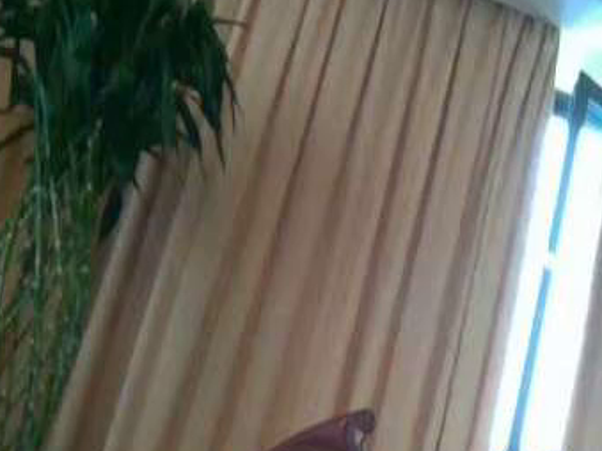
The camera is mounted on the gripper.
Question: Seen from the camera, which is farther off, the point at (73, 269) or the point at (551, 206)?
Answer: the point at (551, 206)

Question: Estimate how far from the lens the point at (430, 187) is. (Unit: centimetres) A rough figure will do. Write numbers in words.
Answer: two hundred forty-one centimetres

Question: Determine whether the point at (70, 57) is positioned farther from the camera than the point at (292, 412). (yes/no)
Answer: no

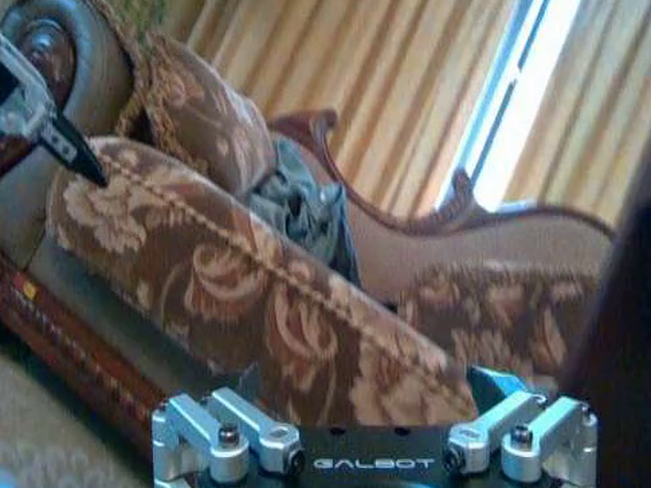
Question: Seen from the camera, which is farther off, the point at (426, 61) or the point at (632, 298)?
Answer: the point at (426, 61)

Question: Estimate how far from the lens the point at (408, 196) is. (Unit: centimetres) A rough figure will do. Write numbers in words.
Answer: two hundred twenty-eight centimetres

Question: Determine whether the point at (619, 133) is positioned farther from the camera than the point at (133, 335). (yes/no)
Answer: yes

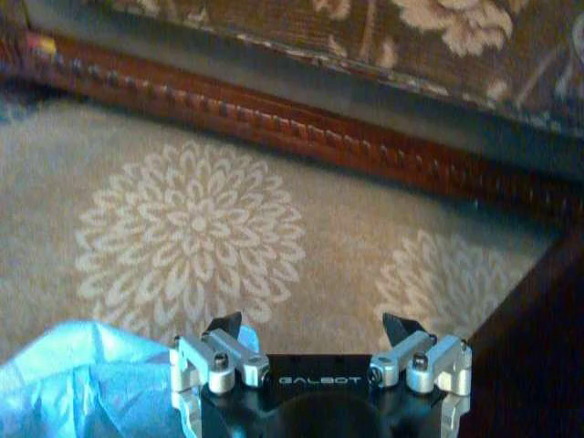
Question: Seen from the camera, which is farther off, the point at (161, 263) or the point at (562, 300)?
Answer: the point at (161, 263)

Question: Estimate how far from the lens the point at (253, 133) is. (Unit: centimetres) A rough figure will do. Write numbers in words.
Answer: sixty-seven centimetres

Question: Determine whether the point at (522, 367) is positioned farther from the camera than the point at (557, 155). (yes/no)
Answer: no

